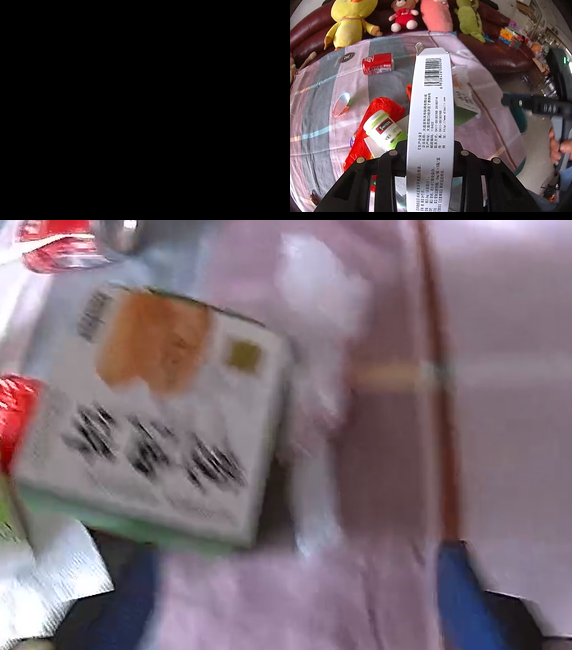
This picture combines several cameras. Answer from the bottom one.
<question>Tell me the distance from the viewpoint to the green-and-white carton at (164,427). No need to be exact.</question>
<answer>approx. 20 cm</answer>
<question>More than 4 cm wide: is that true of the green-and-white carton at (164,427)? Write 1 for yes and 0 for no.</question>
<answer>1</answer>
